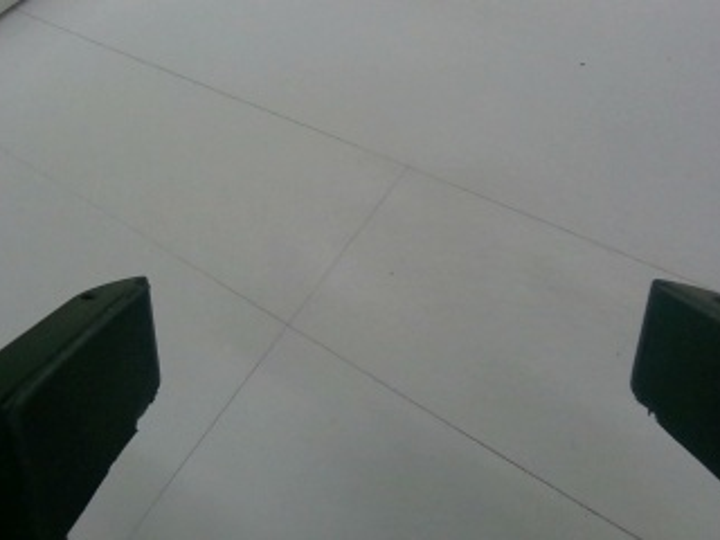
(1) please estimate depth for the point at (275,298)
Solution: 8 inches
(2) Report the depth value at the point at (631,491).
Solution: 6 inches
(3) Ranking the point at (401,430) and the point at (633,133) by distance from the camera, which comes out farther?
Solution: The point at (633,133)
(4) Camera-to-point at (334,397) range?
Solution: 7 inches
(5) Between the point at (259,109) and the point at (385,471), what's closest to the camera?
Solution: The point at (385,471)
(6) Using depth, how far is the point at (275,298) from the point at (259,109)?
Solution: 5 inches
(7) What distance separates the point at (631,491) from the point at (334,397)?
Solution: 4 inches
